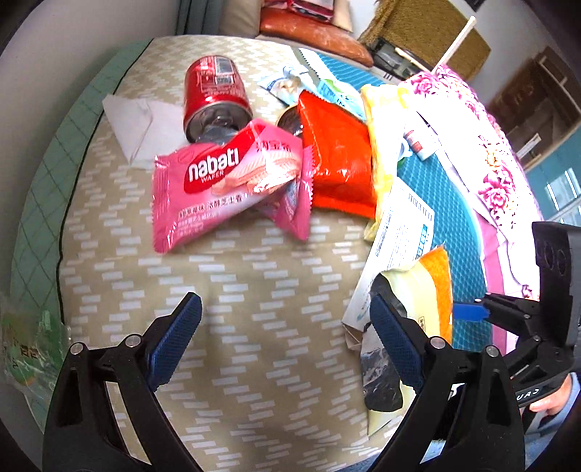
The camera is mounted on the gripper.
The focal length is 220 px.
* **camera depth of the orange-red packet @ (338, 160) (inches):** 6.0
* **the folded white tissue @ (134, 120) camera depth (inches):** 6.3
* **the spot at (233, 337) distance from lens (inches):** 5.0
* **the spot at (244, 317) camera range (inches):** 5.3
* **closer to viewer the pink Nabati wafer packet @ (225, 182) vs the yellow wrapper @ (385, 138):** pink Nabati wafer packet
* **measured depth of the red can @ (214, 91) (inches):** 5.4
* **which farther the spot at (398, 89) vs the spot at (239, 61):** spot at (239, 61)
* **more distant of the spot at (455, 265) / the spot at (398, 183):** spot at (455, 265)
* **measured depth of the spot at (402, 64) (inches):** 44.7
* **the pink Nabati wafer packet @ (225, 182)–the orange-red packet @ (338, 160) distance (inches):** 3.2
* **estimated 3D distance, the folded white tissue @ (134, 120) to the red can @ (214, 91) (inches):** 3.8
